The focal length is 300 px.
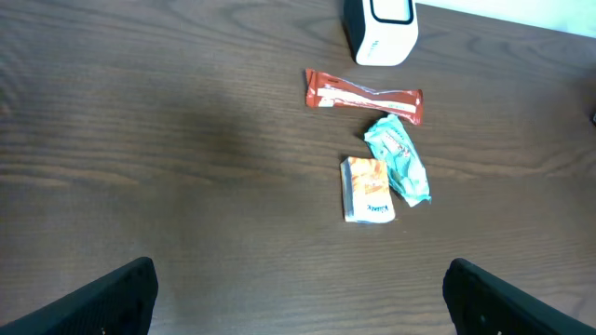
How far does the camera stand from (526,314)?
0.063m

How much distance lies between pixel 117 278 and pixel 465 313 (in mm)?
94

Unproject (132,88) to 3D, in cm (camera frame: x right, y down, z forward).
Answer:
(-18.9, -8.9, 33.8)

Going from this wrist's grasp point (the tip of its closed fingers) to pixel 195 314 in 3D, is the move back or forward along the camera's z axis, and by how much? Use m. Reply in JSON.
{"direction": "forward", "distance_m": 0.180}

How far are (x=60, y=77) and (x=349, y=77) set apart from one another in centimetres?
34.9

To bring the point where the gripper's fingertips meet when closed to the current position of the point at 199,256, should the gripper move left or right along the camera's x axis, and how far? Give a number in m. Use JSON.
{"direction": "left", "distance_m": 0.098}

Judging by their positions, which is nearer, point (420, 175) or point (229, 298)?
point (229, 298)

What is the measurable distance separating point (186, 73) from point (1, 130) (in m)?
0.185

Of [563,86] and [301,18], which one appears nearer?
[301,18]

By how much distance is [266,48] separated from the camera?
414 millimetres

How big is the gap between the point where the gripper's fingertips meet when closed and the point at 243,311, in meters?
0.225

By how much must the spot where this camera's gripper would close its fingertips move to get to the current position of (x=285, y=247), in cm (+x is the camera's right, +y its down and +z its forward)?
(-1.5, 5.1, 22.6)

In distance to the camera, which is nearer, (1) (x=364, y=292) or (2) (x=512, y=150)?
(1) (x=364, y=292)

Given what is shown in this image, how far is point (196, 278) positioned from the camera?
28.7 cm

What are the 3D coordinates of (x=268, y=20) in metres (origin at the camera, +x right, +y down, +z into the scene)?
(-0.046, -0.214, 0.435)

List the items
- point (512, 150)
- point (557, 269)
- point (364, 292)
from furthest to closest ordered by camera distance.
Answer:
point (512, 150)
point (557, 269)
point (364, 292)

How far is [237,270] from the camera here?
11.81 inches

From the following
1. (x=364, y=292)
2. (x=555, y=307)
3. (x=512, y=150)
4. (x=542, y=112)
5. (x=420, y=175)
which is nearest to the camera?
(x=364, y=292)

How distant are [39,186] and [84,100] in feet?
0.322

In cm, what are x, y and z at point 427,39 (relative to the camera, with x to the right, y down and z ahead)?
(22.1, -22.4, 52.3)

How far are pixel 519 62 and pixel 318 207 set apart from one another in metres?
0.524

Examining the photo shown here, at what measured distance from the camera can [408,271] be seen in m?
0.352

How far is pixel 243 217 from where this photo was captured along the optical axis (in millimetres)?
321

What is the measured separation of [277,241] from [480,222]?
28.1cm

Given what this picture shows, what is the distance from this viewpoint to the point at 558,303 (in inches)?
15.49

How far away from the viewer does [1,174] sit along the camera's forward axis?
273mm

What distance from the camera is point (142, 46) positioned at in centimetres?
36.1
